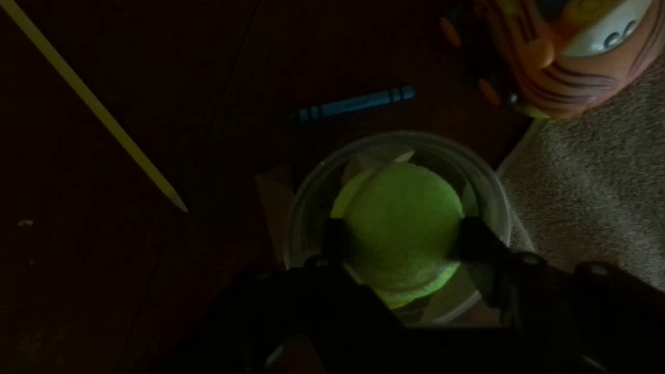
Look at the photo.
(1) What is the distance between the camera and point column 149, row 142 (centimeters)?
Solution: 25.2 centimeters
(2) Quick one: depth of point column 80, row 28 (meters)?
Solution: 0.227 meters
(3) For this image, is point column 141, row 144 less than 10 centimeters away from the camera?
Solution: No
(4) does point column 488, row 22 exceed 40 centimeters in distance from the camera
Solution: No
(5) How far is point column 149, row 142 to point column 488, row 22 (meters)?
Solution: 0.217 meters
